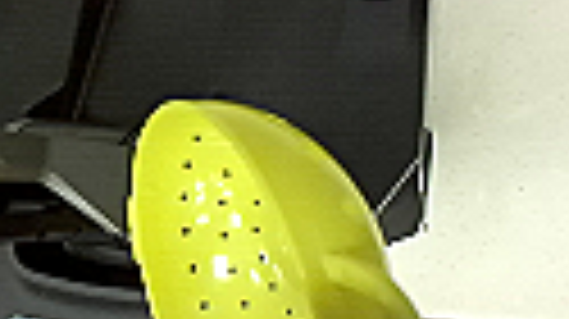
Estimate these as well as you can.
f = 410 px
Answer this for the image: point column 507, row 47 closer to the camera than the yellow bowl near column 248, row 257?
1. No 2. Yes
1
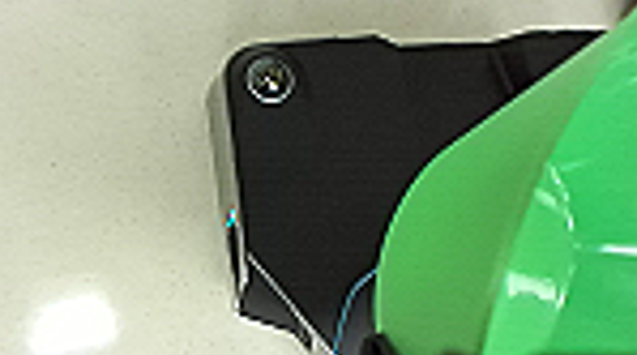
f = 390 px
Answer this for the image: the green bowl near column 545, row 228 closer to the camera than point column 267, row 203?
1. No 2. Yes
2
